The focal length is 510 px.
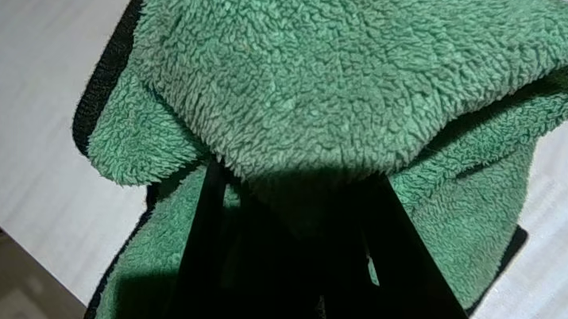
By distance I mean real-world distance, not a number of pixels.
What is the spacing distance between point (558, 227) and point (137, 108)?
0.758ft

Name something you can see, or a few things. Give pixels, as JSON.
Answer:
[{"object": "green cloth", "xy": [344, 70]}]

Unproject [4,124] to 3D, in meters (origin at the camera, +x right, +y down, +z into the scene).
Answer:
(-0.162, -0.020, 0.285)

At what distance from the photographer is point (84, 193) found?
10.83 inches

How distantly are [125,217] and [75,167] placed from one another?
0.04 m

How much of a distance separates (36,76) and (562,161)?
0.961 ft

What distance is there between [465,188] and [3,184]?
25.0 centimetres

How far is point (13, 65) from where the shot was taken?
11.49 inches

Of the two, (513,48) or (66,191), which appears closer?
(513,48)

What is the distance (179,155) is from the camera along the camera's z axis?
0.12 m

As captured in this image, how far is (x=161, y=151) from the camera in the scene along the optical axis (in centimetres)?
11.8

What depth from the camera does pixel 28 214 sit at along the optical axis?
10.79 inches

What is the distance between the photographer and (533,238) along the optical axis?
263 millimetres

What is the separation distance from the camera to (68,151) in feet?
0.92

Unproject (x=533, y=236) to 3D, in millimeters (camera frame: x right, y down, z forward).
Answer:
(124, 38, 263)

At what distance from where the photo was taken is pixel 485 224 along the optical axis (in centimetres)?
14.0

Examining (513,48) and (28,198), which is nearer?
(513,48)
